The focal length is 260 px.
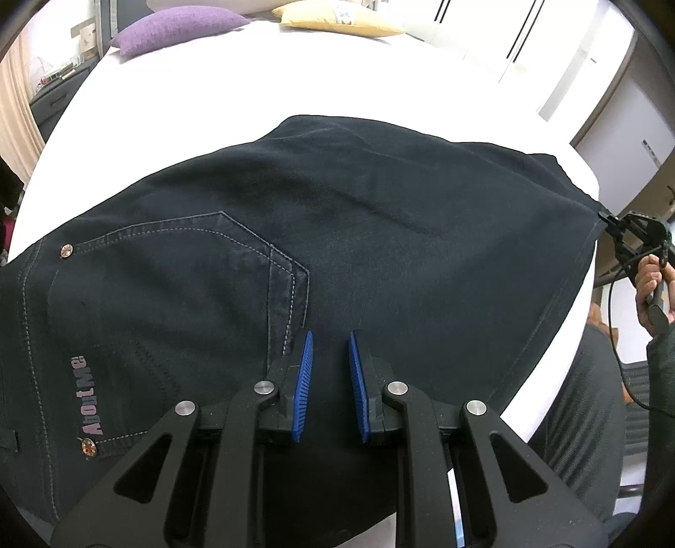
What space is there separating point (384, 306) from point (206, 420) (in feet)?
0.37

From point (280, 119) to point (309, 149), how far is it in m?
0.07

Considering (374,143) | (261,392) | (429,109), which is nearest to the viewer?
(261,392)

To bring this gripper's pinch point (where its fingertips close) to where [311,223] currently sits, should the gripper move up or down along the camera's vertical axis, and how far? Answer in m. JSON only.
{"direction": "up", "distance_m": 0.068}

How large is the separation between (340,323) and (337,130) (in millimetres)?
168

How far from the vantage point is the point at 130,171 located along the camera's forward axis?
161mm

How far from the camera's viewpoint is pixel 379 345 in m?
0.14

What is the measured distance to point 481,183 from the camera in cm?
21.4

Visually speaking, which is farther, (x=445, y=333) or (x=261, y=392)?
(x=445, y=333)

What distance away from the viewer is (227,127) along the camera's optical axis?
0.679ft

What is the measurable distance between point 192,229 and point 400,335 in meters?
0.14

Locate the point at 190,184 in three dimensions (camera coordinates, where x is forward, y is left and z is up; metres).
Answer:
(0.162, 0.102, 0.065)

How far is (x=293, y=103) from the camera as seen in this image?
252mm

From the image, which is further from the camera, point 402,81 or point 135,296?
point 402,81

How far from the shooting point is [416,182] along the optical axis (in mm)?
206

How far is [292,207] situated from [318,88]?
23.5cm

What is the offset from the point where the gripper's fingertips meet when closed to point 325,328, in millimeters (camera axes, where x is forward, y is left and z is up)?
(6, 3, 6)

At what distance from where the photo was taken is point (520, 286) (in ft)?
0.58

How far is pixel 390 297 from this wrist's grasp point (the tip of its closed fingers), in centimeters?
4.8

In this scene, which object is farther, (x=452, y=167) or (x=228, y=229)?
(x=452, y=167)

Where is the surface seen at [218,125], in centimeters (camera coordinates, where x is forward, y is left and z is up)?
(20.6, 10.9, 14.4)

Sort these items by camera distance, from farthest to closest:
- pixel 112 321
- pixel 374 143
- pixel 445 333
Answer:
1. pixel 374 143
2. pixel 445 333
3. pixel 112 321

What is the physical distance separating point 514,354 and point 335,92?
356 mm

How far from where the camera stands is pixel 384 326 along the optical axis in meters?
0.14

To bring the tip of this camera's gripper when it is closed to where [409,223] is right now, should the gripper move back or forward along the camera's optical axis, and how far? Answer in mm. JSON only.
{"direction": "forward", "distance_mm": 56}

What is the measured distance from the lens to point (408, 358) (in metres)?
0.14

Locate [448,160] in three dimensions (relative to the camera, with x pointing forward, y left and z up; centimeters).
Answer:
(21.9, -11.3, 11.1)
